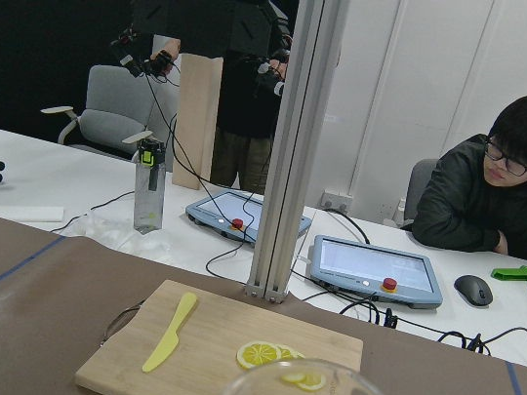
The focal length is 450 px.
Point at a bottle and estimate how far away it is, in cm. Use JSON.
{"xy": [151, 150], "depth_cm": 101.1}
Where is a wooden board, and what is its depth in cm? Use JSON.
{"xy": [182, 390], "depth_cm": 54.2}
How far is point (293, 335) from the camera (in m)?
0.67
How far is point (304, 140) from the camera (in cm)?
63.5
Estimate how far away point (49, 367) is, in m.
0.56
